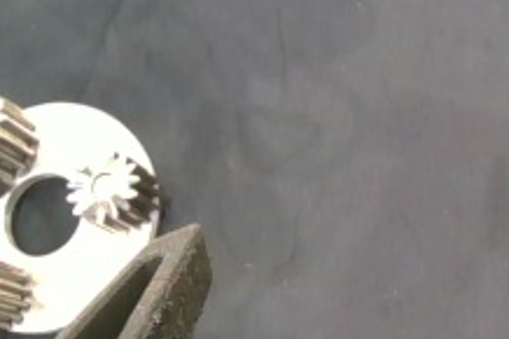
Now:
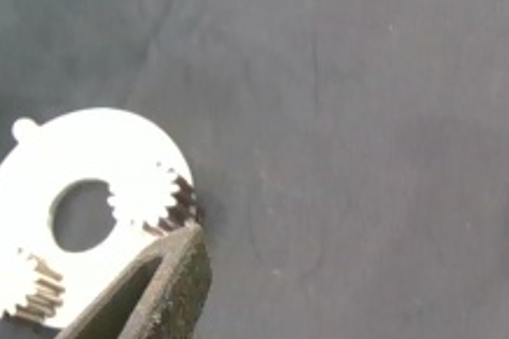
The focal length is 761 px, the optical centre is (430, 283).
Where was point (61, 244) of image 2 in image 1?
[21, 246]
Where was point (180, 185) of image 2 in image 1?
[141, 176]
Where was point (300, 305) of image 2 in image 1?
[274, 299]
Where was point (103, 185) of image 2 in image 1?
[62, 182]
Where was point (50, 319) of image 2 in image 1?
[18, 325]
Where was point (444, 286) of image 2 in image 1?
[423, 275]
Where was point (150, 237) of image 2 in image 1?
[116, 232]
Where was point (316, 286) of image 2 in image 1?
[290, 279]
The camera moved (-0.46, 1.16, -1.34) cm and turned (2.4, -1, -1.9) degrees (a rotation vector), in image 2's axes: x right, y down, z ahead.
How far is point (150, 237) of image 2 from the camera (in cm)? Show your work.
Same point in image 1: (116, 232)
Lens distortion: small
With the camera's turn undone = (116, 232) rotated by (-2.4, 1, 1.9) degrees = (133, 254)
Shift in x = 133 - 150 = -17 px
Pixels from centre = 133 - 430 = -297 px
Depth = (focal length · move right - pixels from centre · move ahead) / shift = (761 · (-0.46) - (-297) · (-1.34)) / (-17) = (-350.06 - 397.98) / (-17) = -748.04 / (-17) = 44.0 cm
